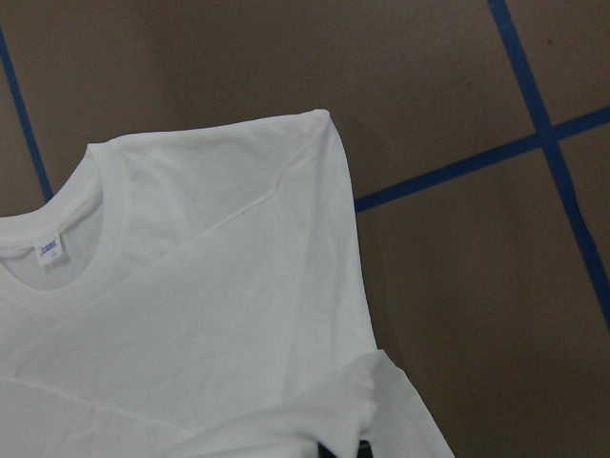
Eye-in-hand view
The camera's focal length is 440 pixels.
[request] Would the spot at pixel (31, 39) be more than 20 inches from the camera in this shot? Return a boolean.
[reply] False
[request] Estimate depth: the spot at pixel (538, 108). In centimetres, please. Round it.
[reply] 29 centimetres.
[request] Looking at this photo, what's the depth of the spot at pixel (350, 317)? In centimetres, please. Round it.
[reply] 32 centimetres.
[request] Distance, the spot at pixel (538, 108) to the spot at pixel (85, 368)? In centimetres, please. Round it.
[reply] 41 centimetres.
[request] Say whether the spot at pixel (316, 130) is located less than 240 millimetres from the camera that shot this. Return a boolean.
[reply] False
